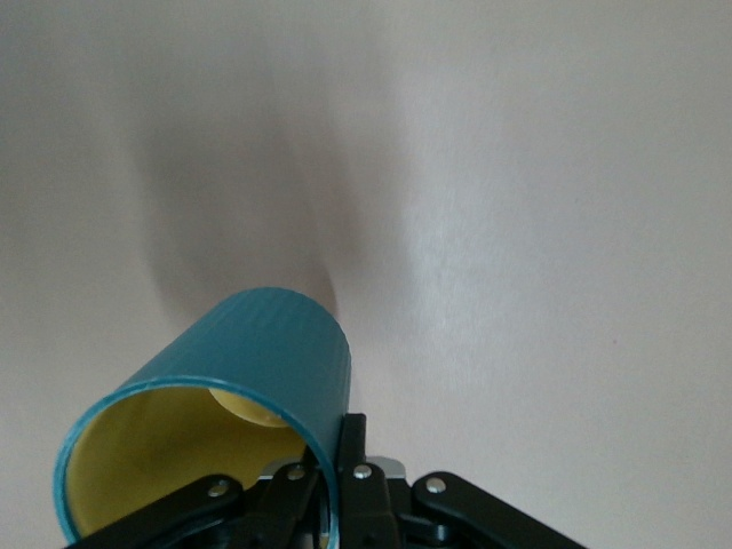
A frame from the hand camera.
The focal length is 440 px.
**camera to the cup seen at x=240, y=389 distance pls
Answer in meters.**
0.114 m

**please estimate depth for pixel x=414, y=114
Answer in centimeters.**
22.1 cm

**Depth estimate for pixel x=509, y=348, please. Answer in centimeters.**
24.7 cm

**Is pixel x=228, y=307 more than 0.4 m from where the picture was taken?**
nope

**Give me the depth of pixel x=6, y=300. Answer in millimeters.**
240 mm

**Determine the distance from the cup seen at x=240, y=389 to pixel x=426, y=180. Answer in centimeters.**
15.2 cm

